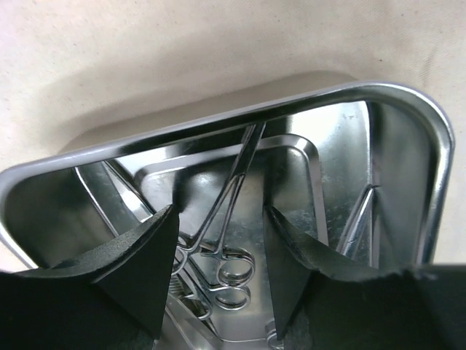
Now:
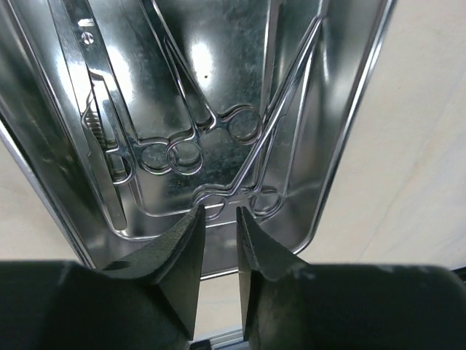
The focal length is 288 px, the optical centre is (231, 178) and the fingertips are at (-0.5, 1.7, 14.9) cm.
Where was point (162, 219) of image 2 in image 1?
[239, 343]
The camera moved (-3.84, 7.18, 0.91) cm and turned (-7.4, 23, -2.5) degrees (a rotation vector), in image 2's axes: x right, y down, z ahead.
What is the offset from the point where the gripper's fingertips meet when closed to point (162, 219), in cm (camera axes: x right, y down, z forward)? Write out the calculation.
In image 1: (239, 343)
Lens distortion: small
Corrected for the turn = (239, 343) rotated by (7.4, -23, 2.5) degrees = (115, 304)
Disparity in y = 304 - 219 = 85 px
Pixels from centre = 304 - 178 = 126 px
Depth = (focal length × move down - pixels from centre × move ahead) / disparity = (288 × 7.18 - 126 × 0.91) / 85 = (2067.84 - 114.66) / 85 = 1953.18 / 85 = 23.0 cm
Right of the camera = (x - centre x) × depth / focal length = (162 - 231) × 23.0 / 288 = -5.5 cm
Down from the camera = (y - centre y) × depth / focal length = (219 - 178) × 23.0 / 288 = 3.3 cm
From the fingertips = (right, down, depth) - fingertips = (-5.5, 3.3, 23.0) - (-0.5, 1.7, 14.9) = (-5.0, 1.6, 8.1) cm
Would closing now pinch that exact spot? no
